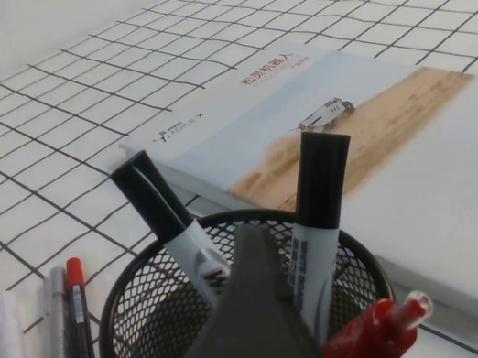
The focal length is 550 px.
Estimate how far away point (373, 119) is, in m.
0.401
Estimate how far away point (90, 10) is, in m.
0.735
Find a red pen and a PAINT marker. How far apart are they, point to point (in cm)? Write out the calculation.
Red pen: at (381, 334), depth ≈ 12.0 cm
PAINT marker: at (139, 179), depth ≈ 18.7 cm
Gap in the image plane ≈ 6.4 cm
Depth gap = 18.7 - 12.0 = 6.7 cm
Straight-line distance = √(gap in the image plane² + depth gap²) = √(6.4² + 6.7²) = 9.3 cm
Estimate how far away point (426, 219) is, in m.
0.306
